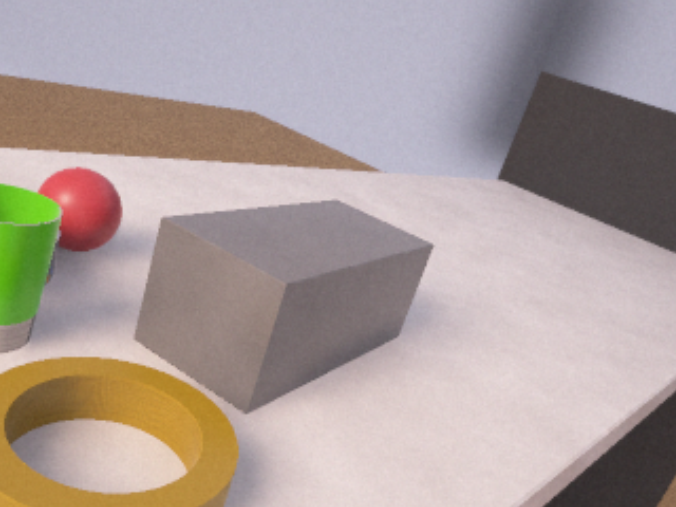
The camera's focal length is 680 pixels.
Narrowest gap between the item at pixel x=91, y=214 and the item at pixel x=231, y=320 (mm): 87 mm
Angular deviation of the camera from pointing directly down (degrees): 73 degrees
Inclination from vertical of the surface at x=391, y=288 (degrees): 0 degrees
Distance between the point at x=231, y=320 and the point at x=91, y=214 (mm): 155 mm
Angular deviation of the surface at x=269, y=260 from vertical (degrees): 89 degrees
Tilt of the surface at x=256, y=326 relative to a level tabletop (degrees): 90 degrees
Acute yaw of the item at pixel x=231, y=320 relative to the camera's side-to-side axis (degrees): 59 degrees
